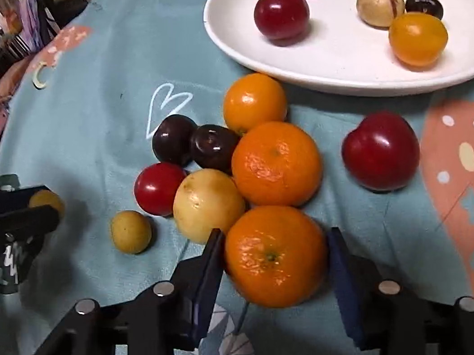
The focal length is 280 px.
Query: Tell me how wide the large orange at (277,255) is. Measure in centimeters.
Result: 4.2
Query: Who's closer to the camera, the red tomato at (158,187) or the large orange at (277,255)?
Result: large orange
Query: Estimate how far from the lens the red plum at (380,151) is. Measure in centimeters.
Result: 12.0
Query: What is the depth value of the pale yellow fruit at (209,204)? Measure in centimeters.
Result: 12.2
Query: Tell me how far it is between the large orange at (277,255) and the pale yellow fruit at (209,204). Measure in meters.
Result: 0.041
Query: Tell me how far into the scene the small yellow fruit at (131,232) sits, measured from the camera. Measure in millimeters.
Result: 137
